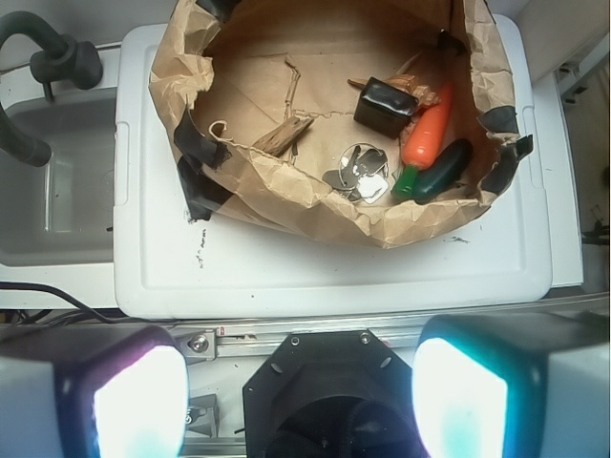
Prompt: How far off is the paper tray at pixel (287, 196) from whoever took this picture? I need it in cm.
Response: Looks like 18.5 cm.

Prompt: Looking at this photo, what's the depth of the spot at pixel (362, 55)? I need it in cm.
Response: Looks like 30.7 cm.

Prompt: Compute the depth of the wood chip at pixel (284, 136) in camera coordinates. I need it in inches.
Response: The camera is 11.0 in from the wood chip at pixel (284, 136).

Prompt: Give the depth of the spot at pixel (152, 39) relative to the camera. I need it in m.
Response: It's roughly 0.311 m from the lens.

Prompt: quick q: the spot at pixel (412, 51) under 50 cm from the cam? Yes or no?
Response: yes

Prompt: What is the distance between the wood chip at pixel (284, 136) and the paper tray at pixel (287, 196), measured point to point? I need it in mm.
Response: Around 114 mm.

